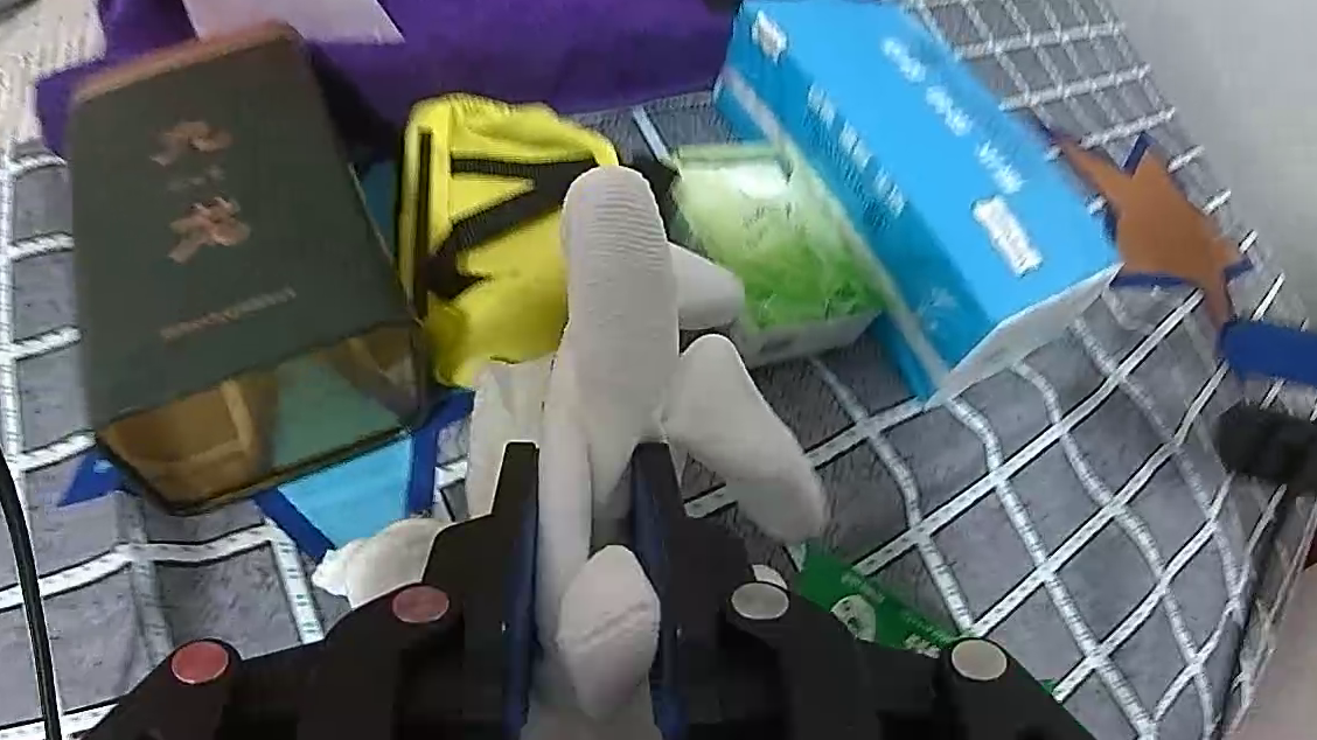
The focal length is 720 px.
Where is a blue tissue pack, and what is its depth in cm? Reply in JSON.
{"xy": [924, 174], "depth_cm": 20.9}
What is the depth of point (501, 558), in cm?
8.6
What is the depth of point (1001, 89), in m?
0.354
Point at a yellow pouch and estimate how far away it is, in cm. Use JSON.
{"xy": [492, 221], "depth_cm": 21.5}
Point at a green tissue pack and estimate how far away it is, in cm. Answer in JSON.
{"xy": [772, 244], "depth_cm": 21.8}
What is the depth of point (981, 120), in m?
0.228
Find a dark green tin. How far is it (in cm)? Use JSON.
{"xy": [223, 232], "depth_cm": 15.1}
